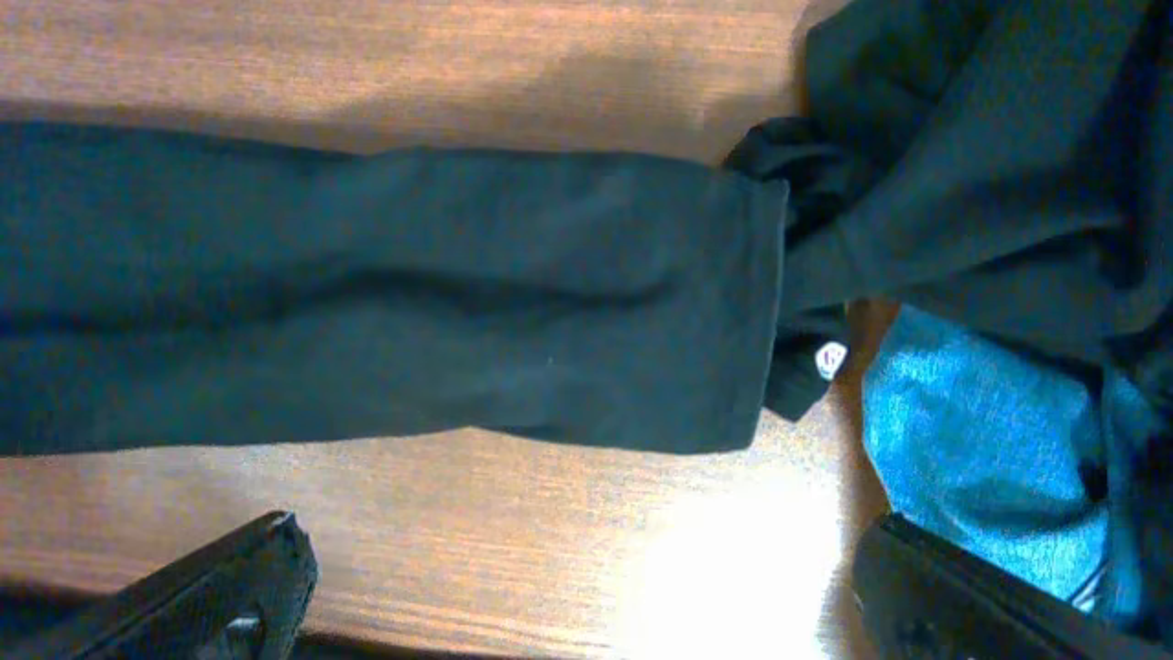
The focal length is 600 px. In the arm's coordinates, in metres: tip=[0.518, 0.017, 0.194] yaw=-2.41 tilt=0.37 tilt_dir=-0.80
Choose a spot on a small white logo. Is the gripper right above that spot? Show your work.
Small white logo: at (833, 354)
Going straight down, the gripper lands at: (588, 385)
Offset right in the image ≈ 0.114 m
Offset up in the image ≈ 0.013 m
Image right, in the arm's axes = (cos(yaw), sin(yaw)) = (cos(-2.41), sin(-2.41)) = (-0.744, -0.668)
Image up, in the arm's axes = (-sin(yaw), cos(yaw)) = (0.668, -0.744)
Move = offset right · image right + offset up · image up = 0.114 · (-0.744, -0.668) + 0.013 · (0.668, -0.744) = (-0.076, -0.086) m
Target = tip + move = (0.518, 0.017) + (-0.076, -0.086) = (0.442, -0.069) m
Length of the move = √((-0.076)² + (-0.086)²) = 0.115 m
Lined up (within 0.02 m)? 0.115 ≥ 0.02, so no
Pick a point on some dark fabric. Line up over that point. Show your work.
Dark fabric: at (266, 294)
Going straight down, the gripper lands at: (588, 385)
Offset right in the image ≈ -0.151 m
Offset up in the image ≈ 0.040 m
Image right, in the arm's axes = (cos(yaw), sin(yaw)) = (cos(-2.41), sin(-2.41)) = (-0.744, -0.668)
Image up, in the arm's axes = (-sin(yaw), cos(yaw)) = (0.668, -0.744)
Move = offset right · image right + offset up · image up = -0.151 · (-0.744, -0.668) + 0.040 · (0.668, -0.744) = (0.139, 0.071) m
Target = tip + move = (0.518, 0.017) + (0.139, 0.071) = (0.657, 0.088) m
Length of the move = √(0.139² + 0.071²) = 0.156 m
Already lined up (within 0.02 m)? 0.156 ≥ 0.02, so no
